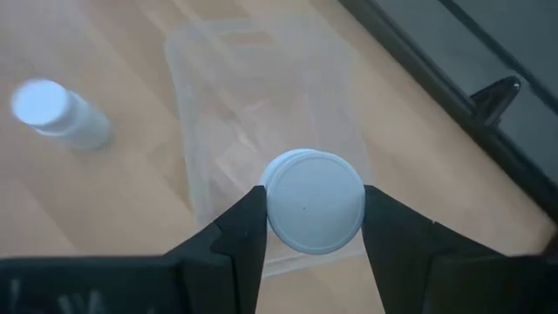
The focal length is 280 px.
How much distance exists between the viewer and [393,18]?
1.077ft

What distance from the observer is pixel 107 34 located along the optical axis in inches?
11.35

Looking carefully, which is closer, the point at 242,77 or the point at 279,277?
the point at 279,277

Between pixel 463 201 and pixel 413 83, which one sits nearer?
pixel 463 201

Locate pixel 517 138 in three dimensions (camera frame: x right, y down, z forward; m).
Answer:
(0.277, -0.022, 0.323)

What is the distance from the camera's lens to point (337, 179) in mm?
97

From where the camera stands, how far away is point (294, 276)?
267 mm

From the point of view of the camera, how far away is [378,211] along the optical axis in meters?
0.085

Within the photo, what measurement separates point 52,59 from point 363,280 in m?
0.374

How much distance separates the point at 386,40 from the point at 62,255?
396 mm

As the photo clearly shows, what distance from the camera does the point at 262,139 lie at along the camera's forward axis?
0.290 m

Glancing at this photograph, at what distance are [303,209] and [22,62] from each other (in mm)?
327

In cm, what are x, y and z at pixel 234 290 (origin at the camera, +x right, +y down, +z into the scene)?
(-1.0, 3.1, 6.7)

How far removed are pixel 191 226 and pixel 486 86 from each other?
1.209 ft

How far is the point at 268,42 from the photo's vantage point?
315 mm

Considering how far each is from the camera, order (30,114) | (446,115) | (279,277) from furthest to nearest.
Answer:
(446,115) → (279,277) → (30,114)

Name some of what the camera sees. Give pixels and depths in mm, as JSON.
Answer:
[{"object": "white pill bottle", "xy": [311, 202], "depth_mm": 95}]

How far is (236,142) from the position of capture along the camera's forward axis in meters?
0.285
